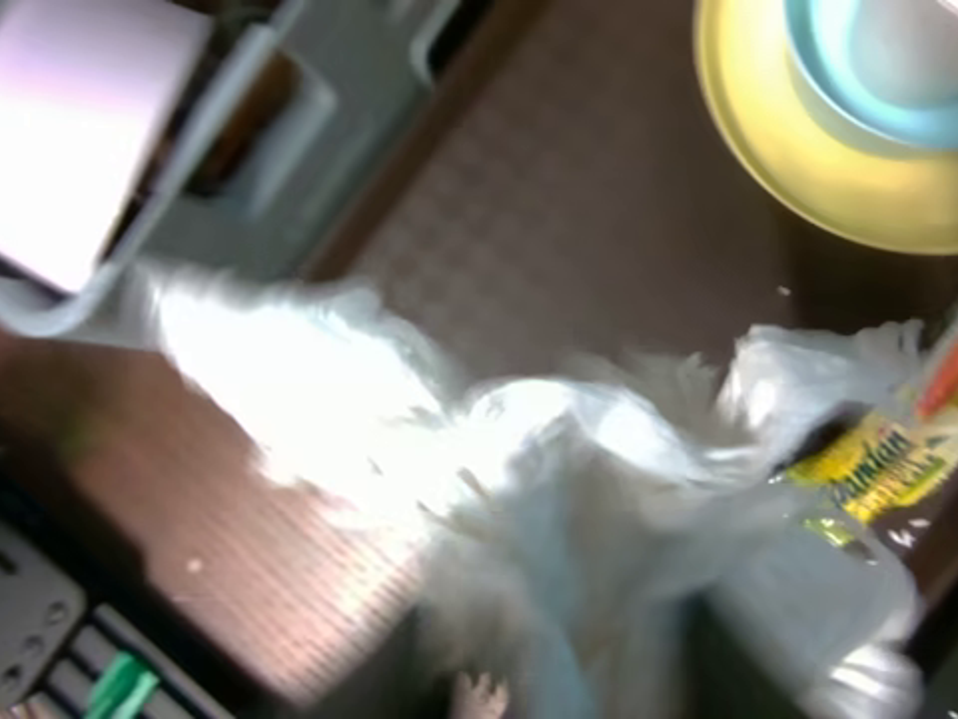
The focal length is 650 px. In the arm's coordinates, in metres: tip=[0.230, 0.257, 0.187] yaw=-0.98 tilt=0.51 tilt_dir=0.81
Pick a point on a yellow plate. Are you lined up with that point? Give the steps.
Yellow plate: at (907, 200)
Spot straight below the gripper: (606, 464)
Gap right in the picture ~ 0.127 m
Gap up in the picture ~ 0.114 m
Picture right, in the arm's axes = (cos(yaw), sin(yaw)) = (cos(-0.98), sin(-0.98)) = (0.557, -0.830)
Picture up, in the arm's axes = (-sin(yaw), cos(yaw)) = (0.830, 0.557)
Move = gap right * picture right + gap up * picture up = 0.127 * (0.557, -0.830) + 0.114 * (0.830, 0.557) = (0.165, -0.042) m
New position = tip + move = (0.230, 0.257) + (0.165, -0.042) = (0.395, 0.215) m
Distance to move = sqrt(0.165**2 + (-0.042)**2) = 0.170 m
Lined up (within 0.02 m)? 0.170 >= 0.02, so no
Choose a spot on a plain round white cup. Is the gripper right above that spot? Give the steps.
Plain round white cup: at (933, 46)
Spot straight below the gripper: (606, 464)
Gap right in the picture ~ 0.109 m
Gap up in the picture ~ 0.145 m
Picture right, in the arm's axes = (cos(yaw), sin(yaw)) = (cos(-0.98), sin(-0.98)) = (0.557, -0.830)
Picture up, in the arm's axes = (-sin(yaw), cos(yaw)) = (0.830, 0.557)
Move = gap right * picture right + gap up * picture up = 0.109 * (0.557, -0.830) + 0.145 * (0.830, 0.557) = (0.181, -0.010) m
New position = tip + move = (0.230, 0.257) + (0.181, -0.010) = (0.411, 0.247) m
Distance to move = sqrt(0.181**2 + (-0.010)**2) = 0.181 m
Lined up (within 0.02 m)? 0.181 >= 0.02, so no
